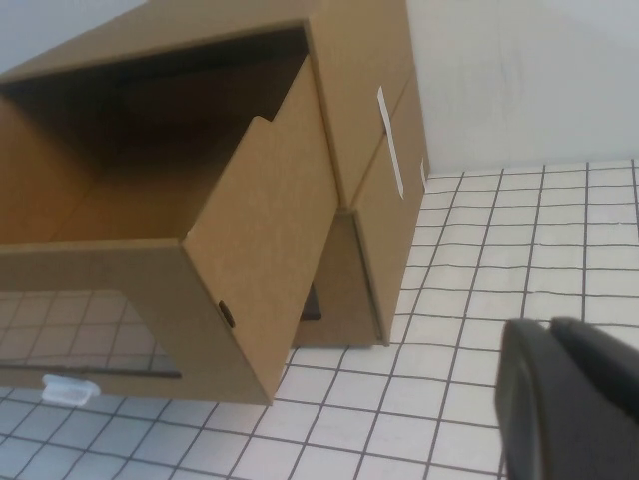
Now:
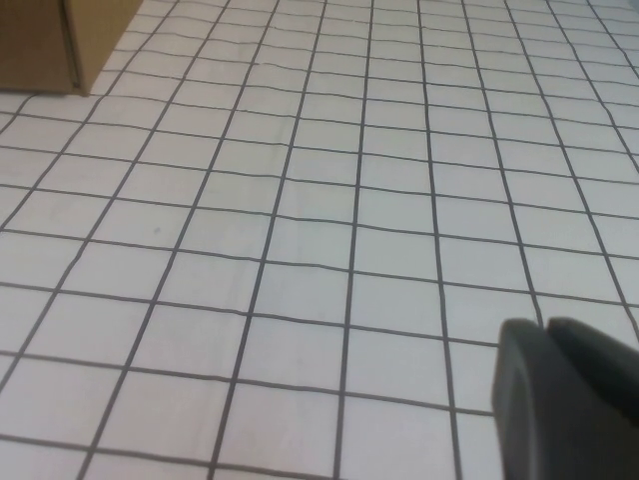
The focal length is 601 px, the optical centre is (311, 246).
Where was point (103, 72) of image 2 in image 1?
[396, 316]
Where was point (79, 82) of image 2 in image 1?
[382, 336]
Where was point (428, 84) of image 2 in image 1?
out of view
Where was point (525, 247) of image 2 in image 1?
out of view
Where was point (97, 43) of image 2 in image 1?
[391, 297]
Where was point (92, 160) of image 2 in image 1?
[404, 419]
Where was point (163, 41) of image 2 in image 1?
[440, 275]
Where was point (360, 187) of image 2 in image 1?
out of view
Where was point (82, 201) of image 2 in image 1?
[404, 467]
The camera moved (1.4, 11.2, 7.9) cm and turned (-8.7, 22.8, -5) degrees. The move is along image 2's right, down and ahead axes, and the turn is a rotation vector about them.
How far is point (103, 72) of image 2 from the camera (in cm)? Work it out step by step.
In image 1: (396, 316)
Lens distortion: small
Without the rotation = (396, 316) rotated by (8.7, -22.8, 5) degrees = (150, 220)
Disparity in y = 220 - 72 = 148 px
Pixels from centre = 220 - 246 = -26 px
Depth = (focal length · move down - pixels from centre · move ahead) / disparity = (601 · 11.2 - (-26) · 7.9) / 148 = (6731.2 - (-205.4)) / 148 = 6936.6 / 148 = 46.9 cm
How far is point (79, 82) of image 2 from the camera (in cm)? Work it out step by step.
In image 1: (382, 336)
Lens distortion: small
Without the rotation = (382, 336) rotated by (8.7, -22.8, 5) degrees = (134, 240)
Disparity in y = 240 - 82 = 158 px
Pixels from centre = 240 - 246 = -6 px
Depth = (focal length · move down - pixels from centre · move ahead) / disparity = (601 · 11.2 - (-6) · 7.9) / 158 = (6731.2 - (-47.4)) / 158 = 6778.6 / 158 = 42.9 cm
